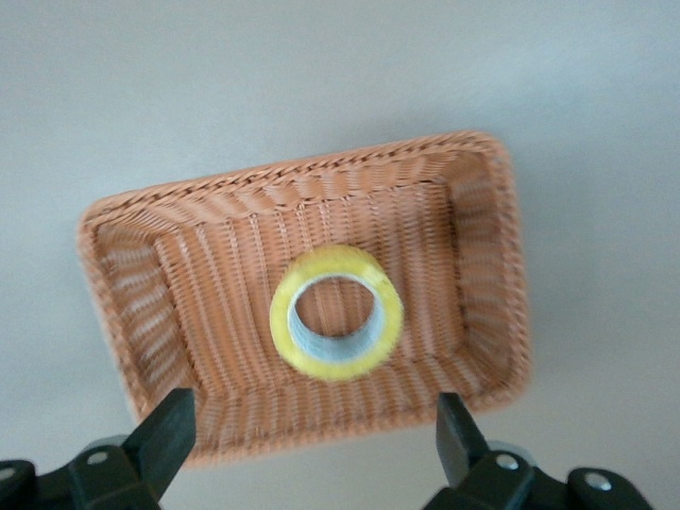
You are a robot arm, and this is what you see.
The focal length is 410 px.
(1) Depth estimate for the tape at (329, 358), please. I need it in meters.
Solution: Approximately 0.366 metres.
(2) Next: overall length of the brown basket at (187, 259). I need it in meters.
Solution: Approximately 0.344 metres.
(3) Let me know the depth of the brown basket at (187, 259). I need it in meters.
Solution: Approximately 0.379 metres.
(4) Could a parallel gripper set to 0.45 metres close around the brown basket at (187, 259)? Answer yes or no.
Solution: Yes.
